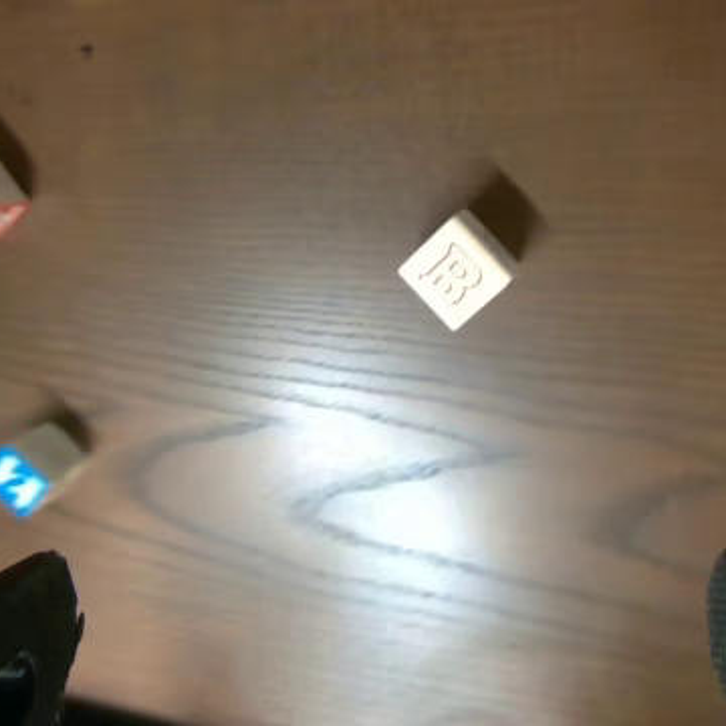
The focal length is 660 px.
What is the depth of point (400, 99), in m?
0.25
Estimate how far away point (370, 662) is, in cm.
33.2
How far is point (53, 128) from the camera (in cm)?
28.8
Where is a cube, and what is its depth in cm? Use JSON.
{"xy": [31, 470], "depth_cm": 31.3}
